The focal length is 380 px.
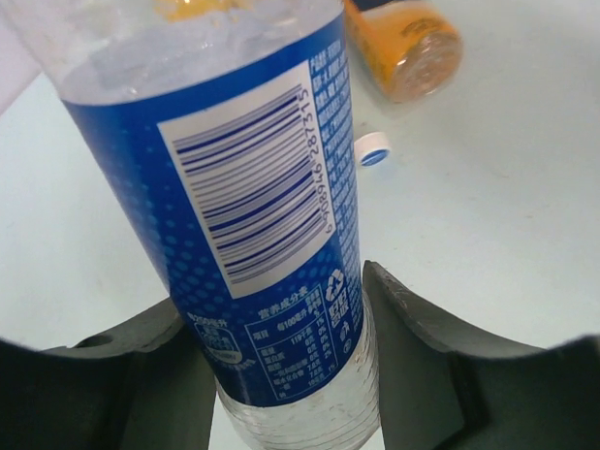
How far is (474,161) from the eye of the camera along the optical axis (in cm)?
29.2

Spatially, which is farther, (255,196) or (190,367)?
(190,367)

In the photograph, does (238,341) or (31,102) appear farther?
(31,102)

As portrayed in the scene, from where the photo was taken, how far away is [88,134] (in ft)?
0.20

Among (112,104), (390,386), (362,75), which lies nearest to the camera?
(112,104)

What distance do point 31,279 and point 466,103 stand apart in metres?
0.53

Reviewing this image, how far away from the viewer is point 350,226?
88 millimetres

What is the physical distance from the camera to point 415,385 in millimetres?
83

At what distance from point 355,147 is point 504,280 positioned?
14.9 cm

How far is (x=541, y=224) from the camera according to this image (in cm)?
26.3

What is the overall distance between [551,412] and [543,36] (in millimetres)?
342

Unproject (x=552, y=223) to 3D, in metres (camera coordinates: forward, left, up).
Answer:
(0.261, -0.177, 0.001)

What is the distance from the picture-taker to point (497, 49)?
0.30 metres

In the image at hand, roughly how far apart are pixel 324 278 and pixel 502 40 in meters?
0.32

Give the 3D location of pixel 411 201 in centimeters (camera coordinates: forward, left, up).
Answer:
(30.5, -9.0, 1.9)

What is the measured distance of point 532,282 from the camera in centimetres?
25.7

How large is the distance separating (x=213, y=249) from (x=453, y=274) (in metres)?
0.25

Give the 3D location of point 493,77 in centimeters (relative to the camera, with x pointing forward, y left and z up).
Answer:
(30.1, -15.6, 11.9)

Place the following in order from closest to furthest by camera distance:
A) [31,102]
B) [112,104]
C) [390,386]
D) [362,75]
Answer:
[112,104], [390,386], [362,75], [31,102]

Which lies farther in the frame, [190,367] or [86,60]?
[190,367]

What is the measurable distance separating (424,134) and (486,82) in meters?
0.06

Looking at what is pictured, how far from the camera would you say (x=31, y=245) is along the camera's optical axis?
495mm

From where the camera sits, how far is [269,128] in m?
0.06
